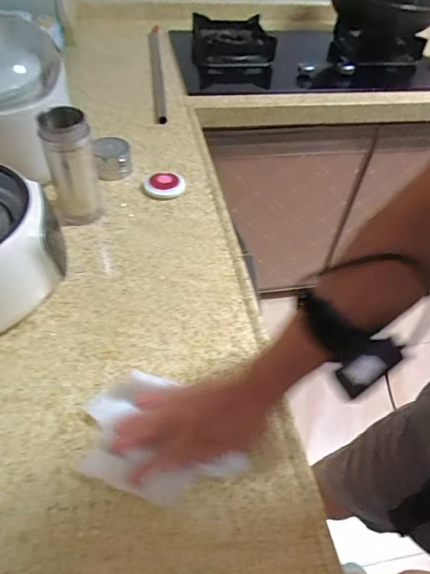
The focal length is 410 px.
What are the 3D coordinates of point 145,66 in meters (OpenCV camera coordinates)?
(-0.181, -0.569, 1.055)

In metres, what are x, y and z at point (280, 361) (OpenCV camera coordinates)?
(0.066, 0.075, 0.407)

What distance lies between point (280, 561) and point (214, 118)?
2.828ft

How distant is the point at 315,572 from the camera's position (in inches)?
14.53

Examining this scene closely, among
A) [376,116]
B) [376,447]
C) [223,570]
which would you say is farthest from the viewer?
[376,116]

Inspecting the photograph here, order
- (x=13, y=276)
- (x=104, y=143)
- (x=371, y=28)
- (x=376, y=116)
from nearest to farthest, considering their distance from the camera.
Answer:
(x=13, y=276), (x=104, y=143), (x=376, y=116), (x=371, y=28)

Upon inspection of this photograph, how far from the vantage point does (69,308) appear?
0.542 meters

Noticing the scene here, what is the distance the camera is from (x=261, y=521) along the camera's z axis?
1.288ft

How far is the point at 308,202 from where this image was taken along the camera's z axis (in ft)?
3.966

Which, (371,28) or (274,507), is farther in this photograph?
(371,28)

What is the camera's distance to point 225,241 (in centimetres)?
64.1

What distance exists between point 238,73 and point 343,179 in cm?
40.9

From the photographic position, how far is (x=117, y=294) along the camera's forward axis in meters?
0.562

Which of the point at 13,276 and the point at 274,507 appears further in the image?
the point at 13,276

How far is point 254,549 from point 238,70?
1081mm

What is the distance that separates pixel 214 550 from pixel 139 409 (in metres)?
0.156

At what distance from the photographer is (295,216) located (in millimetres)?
1244

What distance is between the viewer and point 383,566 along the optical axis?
1007mm

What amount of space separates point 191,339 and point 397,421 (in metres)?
0.307

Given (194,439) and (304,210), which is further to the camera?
(304,210)

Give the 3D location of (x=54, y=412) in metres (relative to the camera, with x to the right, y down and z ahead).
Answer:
(-0.177, 0.138, 0.450)

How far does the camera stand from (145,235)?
648 millimetres

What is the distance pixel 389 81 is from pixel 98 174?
3.049ft
